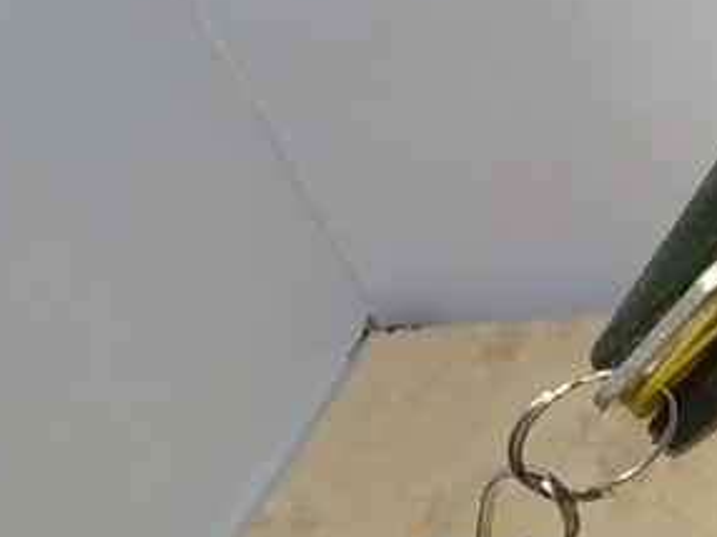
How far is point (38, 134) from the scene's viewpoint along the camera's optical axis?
0.721 m

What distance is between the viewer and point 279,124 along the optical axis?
883 mm

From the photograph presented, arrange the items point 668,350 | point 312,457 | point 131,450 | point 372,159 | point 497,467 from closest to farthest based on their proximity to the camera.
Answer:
point 668,350 < point 497,467 < point 131,450 < point 312,457 < point 372,159

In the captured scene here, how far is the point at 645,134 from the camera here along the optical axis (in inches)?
27.84

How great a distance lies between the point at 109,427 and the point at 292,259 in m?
0.239

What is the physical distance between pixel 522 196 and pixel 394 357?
182 mm

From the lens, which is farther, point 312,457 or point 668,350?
point 312,457

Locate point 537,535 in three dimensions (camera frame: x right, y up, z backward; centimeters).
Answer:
(11.4, -17.1, -60.6)

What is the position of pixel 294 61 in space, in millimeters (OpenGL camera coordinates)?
(-47, 163, -834)

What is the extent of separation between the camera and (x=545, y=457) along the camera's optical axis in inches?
26.09

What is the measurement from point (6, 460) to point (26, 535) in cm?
5.1

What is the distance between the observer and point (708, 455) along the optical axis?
0.590 meters

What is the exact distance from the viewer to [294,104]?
2.823ft

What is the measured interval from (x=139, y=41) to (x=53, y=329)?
9.19 inches

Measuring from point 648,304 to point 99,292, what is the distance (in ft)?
2.187

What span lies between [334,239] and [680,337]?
0.839 m

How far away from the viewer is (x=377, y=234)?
0.907 meters

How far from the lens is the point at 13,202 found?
2.298ft

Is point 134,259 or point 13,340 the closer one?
point 13,340

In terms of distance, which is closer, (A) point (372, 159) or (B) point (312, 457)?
(B) point (312, 457)

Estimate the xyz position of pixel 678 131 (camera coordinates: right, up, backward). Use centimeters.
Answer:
(22.9, 9.9, -69.2)

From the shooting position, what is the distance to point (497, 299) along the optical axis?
881 mm

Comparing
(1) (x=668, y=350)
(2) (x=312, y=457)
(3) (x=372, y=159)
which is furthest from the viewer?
(3) (x=372, y=159)
